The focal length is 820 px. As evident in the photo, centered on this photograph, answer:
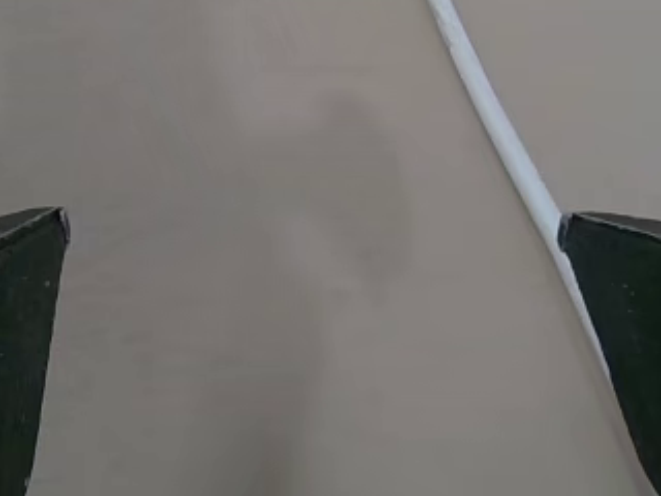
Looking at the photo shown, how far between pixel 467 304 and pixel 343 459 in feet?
0.156

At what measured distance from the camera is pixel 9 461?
3.17 inches

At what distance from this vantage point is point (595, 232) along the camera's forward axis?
100 mm

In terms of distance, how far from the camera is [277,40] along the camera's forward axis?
8.40 inches

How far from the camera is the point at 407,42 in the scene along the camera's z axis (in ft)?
0.732

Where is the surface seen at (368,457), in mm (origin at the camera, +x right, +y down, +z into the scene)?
(7, 42, 170)

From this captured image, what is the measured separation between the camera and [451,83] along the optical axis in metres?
0.220

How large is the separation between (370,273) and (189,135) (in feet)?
0.178

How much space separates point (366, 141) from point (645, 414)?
125mm

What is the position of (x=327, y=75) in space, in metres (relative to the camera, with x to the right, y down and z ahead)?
(-0.001, -0.045, 0.212)

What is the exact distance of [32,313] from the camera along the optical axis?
3.52 inches

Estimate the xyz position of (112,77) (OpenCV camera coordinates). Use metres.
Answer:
(-0.054, -0.042, 0.196)

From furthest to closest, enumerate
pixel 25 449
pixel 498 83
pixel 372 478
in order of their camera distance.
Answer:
pixel 498 83 → pixel 372 478 → pixel 25 449

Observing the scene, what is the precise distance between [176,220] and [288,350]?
1.51 inches

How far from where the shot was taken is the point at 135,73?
198mm

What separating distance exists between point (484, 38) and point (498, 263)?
6.9 cm

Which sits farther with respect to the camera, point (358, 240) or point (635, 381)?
point (358, 240)

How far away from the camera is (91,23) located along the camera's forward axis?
201 mm

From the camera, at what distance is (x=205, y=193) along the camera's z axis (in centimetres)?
18.8

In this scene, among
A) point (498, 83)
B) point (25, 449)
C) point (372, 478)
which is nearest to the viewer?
point (25, 449)

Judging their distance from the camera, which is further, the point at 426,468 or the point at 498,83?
the point at 498,83

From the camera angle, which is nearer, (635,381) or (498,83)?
(635,381)
